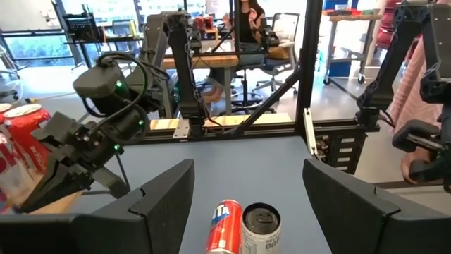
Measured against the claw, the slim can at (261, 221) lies right.
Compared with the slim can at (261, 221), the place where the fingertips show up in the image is higher.
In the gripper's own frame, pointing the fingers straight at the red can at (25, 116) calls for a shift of 34 cm left and 5 cm down.
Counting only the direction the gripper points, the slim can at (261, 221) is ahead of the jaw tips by 15 cm.
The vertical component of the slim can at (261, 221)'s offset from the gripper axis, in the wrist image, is 17 cm down.
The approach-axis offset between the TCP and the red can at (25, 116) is 26 cm.
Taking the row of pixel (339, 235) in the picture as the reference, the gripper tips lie above it.
